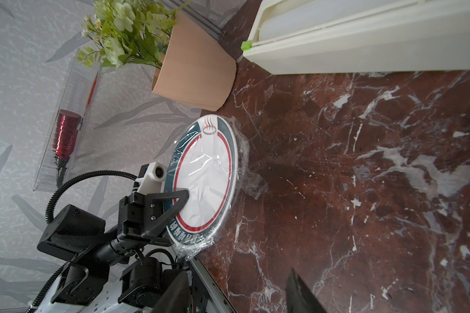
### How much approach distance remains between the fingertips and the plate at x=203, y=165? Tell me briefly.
The plate: 7.7 inches.

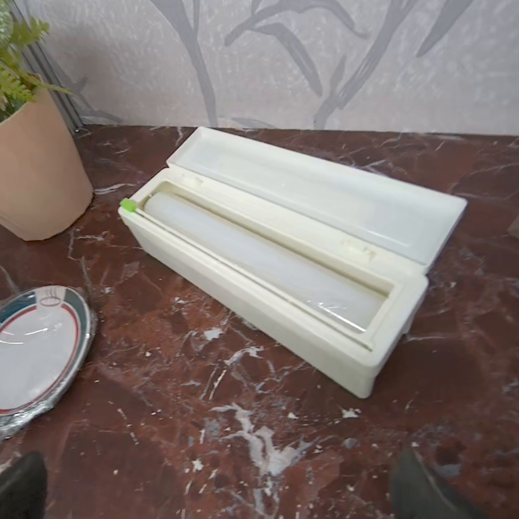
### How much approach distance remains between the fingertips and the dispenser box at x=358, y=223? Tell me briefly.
The dispenser box: 9.8 inches.

